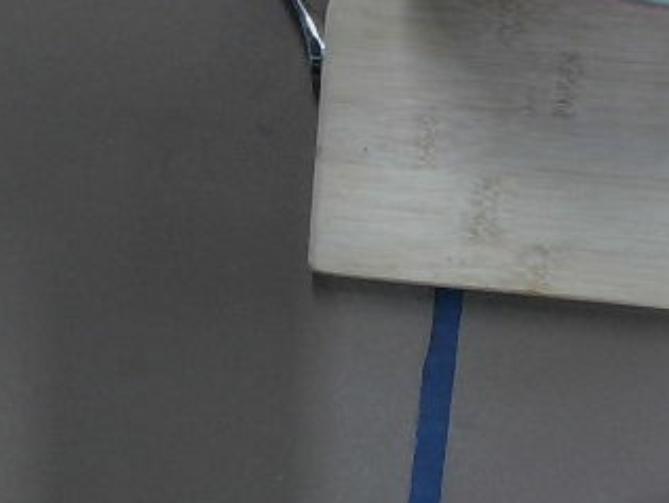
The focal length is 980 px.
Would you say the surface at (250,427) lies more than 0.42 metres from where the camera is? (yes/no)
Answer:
No
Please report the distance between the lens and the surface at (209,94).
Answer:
Measured from the camera, the surface at (209,94) is 0.305 metres away.
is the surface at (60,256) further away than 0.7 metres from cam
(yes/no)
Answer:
No
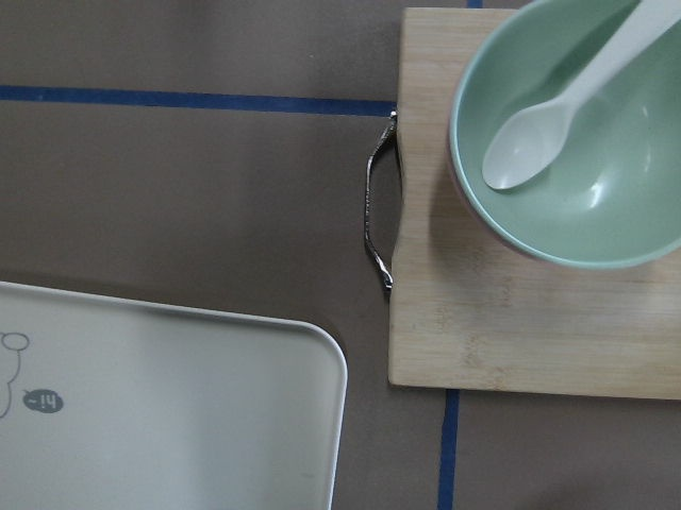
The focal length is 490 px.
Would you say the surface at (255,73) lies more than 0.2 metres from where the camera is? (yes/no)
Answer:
Yes
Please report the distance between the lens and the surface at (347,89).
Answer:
Measured from the camera, the surface at (347,89) is 0.327 metres away.
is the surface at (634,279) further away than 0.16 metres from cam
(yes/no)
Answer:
Yes
